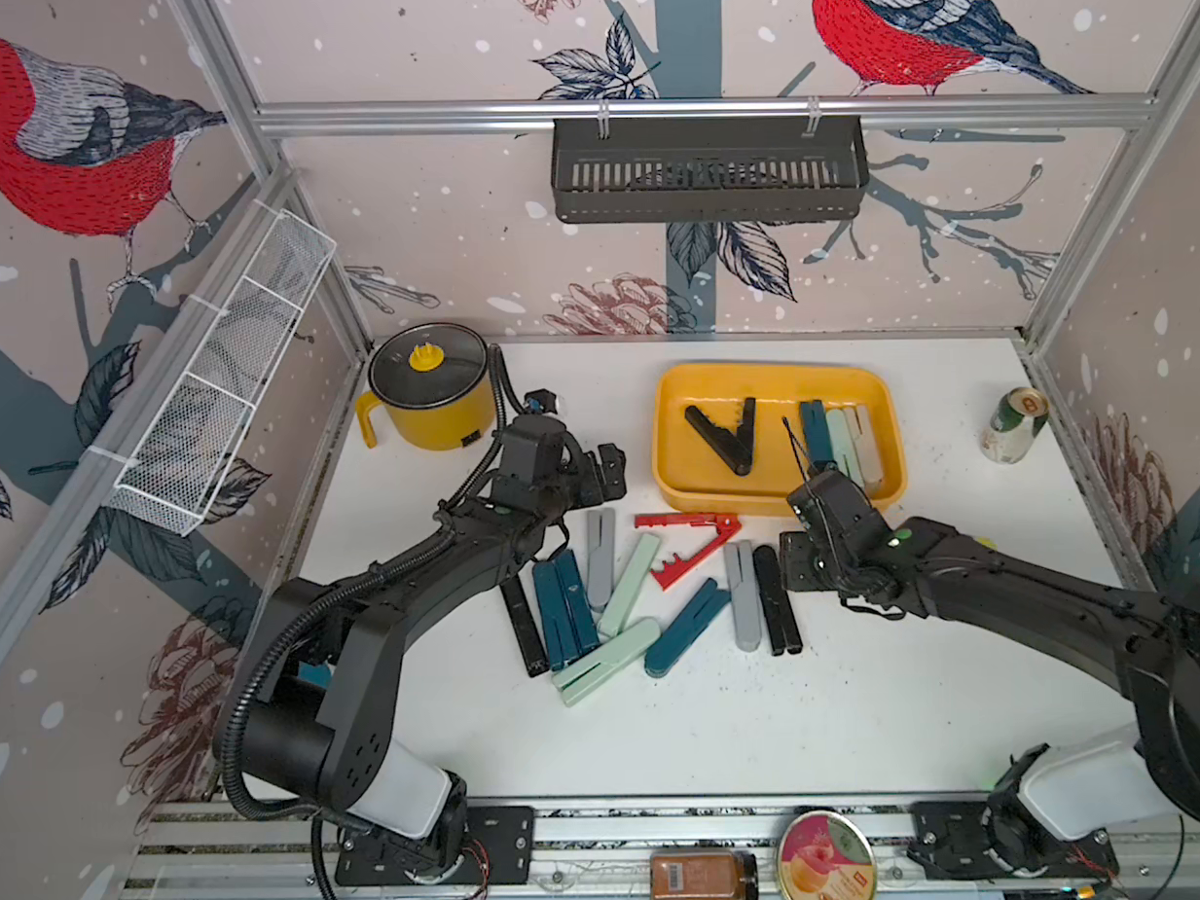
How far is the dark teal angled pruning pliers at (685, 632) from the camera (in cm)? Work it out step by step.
Physical size ≈ 13.6 cm
Opposite edges: (650, 675), (720, 589)
Size in pixels = √((720 - 650)² + (675 - 589)²) = 111 px
Focal length ≈ 710 px
Depth = focal length × physical size / size in pixels = 710 × 13.6 / 111 = 87.0 cm
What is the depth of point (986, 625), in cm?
56.9
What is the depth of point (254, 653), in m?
0.464
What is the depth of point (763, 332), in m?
1.272
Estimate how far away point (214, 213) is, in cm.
90.8
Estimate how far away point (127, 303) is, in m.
0.763
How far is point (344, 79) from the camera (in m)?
0.929
